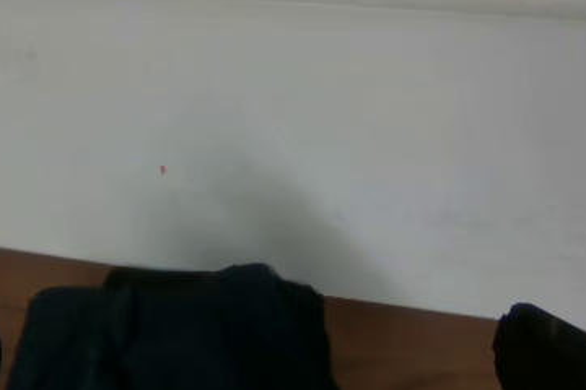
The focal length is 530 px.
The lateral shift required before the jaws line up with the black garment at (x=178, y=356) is 64mm left.
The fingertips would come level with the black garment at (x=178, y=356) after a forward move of 262mm.
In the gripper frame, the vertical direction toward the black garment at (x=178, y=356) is down.
